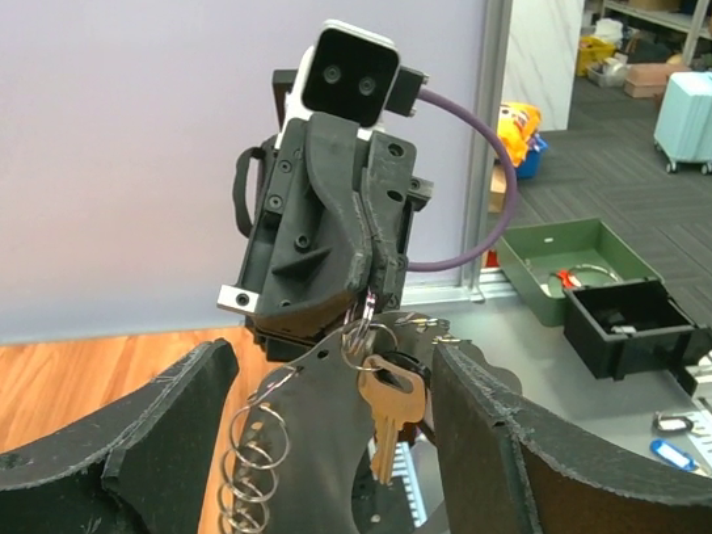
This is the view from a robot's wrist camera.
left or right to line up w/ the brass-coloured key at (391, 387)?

right

